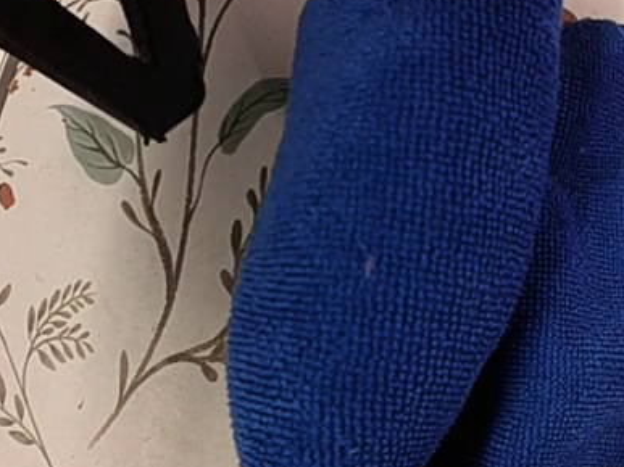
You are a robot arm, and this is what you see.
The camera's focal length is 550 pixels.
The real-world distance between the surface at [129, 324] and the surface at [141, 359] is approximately 9 millimetres.
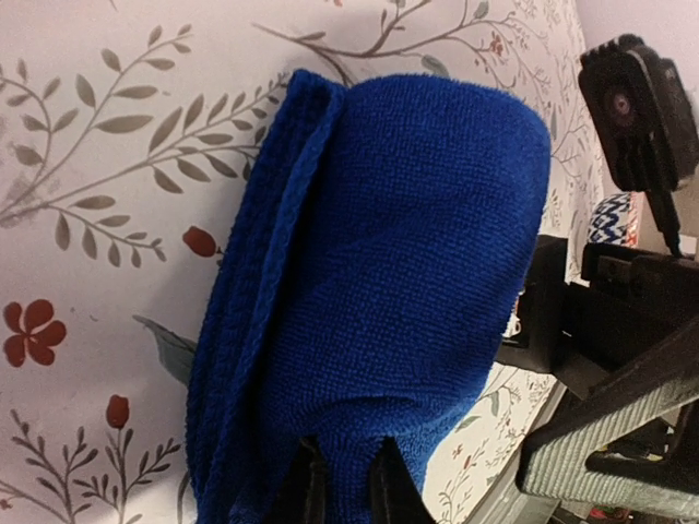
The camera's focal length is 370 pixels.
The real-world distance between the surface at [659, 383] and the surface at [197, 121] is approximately 121 millimetres.
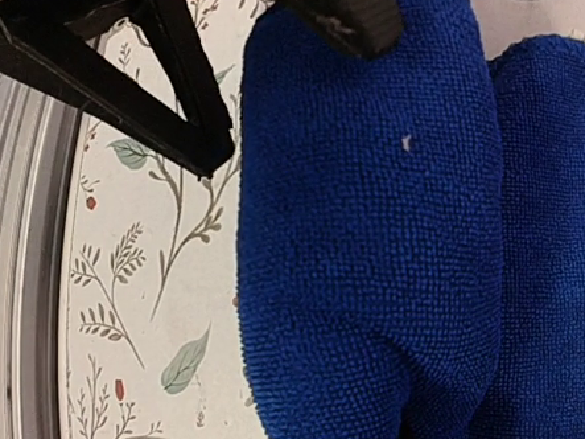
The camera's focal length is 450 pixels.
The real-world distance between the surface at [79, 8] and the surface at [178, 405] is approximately 131 millimetres.
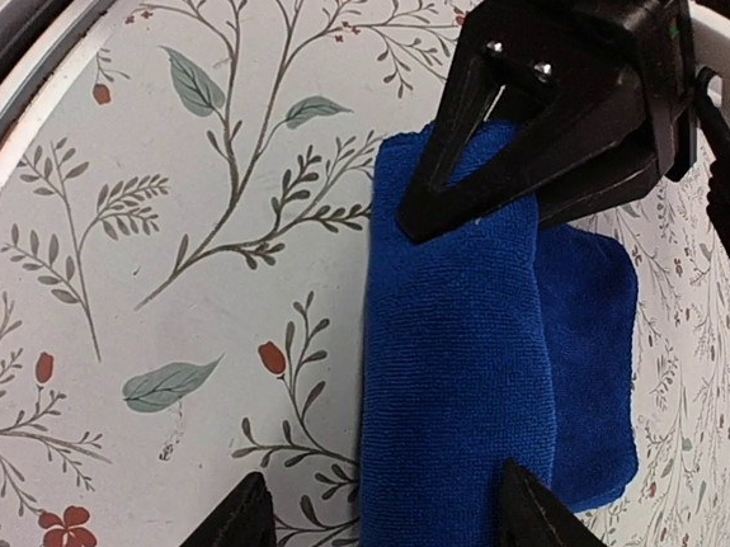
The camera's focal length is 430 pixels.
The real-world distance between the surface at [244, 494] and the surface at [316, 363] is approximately 60 millimetres.
